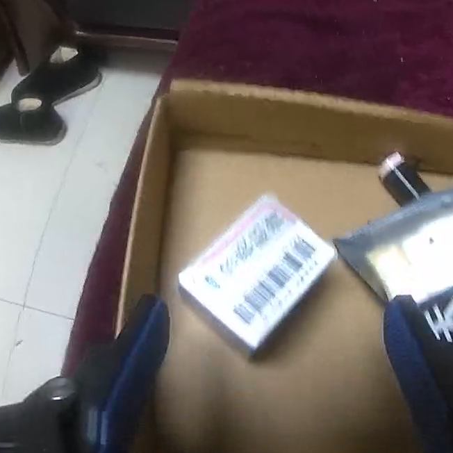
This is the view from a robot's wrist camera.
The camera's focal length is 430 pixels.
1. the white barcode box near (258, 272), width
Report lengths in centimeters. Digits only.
4.6
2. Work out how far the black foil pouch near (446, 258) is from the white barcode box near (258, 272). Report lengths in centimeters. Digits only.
6.9
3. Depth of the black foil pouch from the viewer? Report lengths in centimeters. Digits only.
14.9
